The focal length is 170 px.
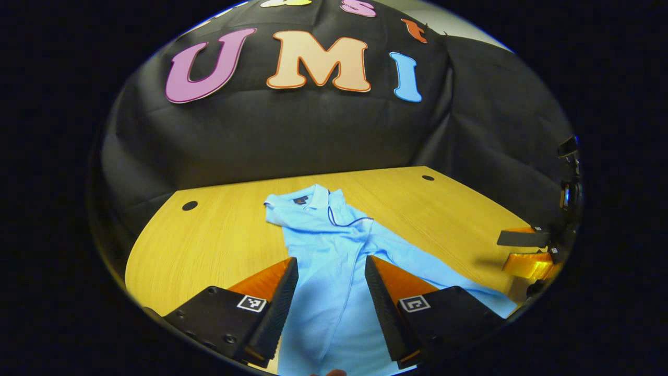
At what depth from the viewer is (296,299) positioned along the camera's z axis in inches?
6.27

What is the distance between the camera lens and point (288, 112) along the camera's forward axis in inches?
16.19

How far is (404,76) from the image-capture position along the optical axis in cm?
43.9

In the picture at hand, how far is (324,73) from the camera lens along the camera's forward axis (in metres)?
0.375

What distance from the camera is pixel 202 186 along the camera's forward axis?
42.4 cm

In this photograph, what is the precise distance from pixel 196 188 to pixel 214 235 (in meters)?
0.302

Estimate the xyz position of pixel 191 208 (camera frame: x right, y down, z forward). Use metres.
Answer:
(-0.380, 0.048, 0.325)

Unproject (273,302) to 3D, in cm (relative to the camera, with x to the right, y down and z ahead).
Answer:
(-3.5, 7.2, 7.1)

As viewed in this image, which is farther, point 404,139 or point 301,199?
point 404,139

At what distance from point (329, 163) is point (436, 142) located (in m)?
0.552

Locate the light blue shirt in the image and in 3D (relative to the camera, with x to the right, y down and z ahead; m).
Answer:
[334, 261], at (0.002, 0.111, 0.215)

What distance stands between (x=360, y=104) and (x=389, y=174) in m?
0.292

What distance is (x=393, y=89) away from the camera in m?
0.463

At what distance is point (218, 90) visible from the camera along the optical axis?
0.972ft

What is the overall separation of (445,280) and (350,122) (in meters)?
0.519

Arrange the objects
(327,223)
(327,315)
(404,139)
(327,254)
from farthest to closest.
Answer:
(404,139)
(327,223)
(327,254)
(327,315)

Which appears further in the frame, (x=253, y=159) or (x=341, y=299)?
(x=253, y=159)

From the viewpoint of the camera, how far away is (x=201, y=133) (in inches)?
13.49

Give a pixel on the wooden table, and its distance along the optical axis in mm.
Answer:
(218, 239), 247 mm
